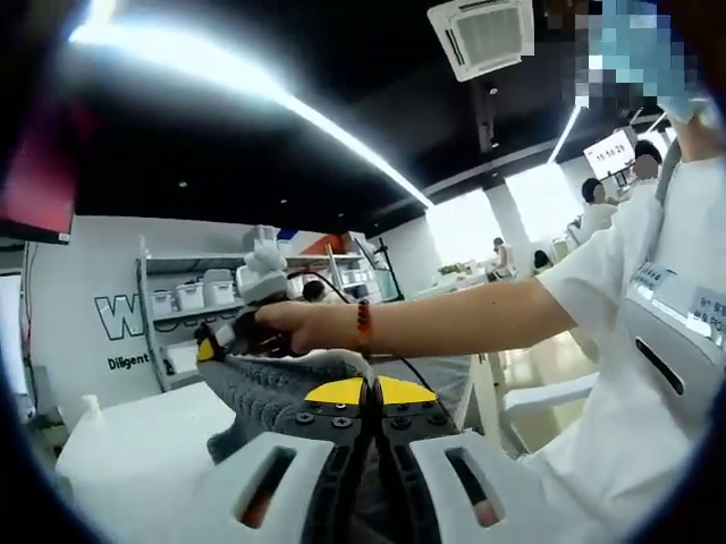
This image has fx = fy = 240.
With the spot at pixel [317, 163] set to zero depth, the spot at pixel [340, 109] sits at -0.72 meters.
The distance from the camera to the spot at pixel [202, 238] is 2.67 meters.
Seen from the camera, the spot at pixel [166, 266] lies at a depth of 1.84 meters.
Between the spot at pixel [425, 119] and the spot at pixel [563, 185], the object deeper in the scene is the spot at pixel [563, 185].
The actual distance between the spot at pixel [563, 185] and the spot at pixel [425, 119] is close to 4.44 meters.
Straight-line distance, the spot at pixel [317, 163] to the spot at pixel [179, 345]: 2.72 meters.
